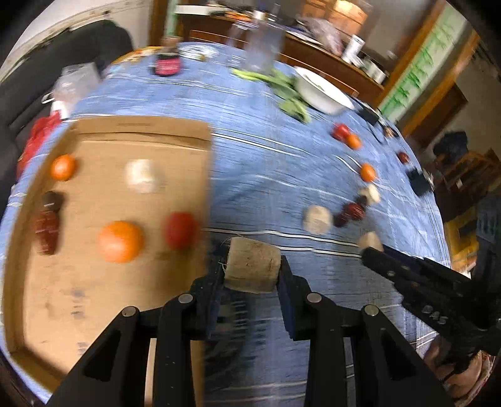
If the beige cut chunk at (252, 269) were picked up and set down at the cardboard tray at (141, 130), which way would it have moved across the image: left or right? left
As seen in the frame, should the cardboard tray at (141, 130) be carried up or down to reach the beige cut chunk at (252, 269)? down
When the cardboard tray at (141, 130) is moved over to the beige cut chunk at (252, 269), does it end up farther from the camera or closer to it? closer
